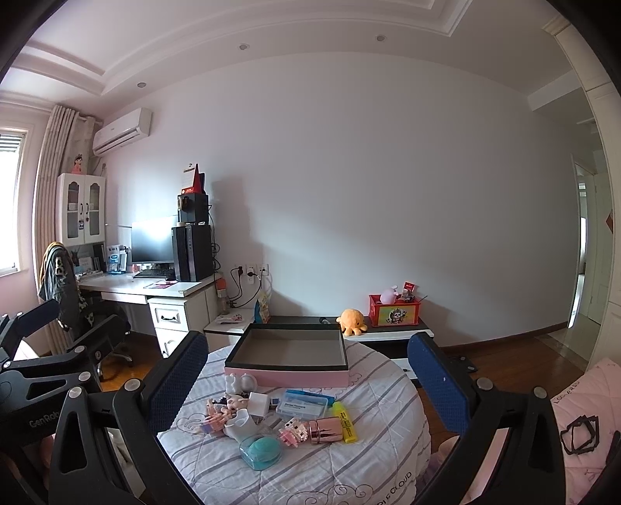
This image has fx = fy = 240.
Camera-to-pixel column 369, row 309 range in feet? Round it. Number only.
5

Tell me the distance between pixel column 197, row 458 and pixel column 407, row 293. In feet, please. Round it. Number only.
5

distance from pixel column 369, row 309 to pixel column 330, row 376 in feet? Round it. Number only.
4

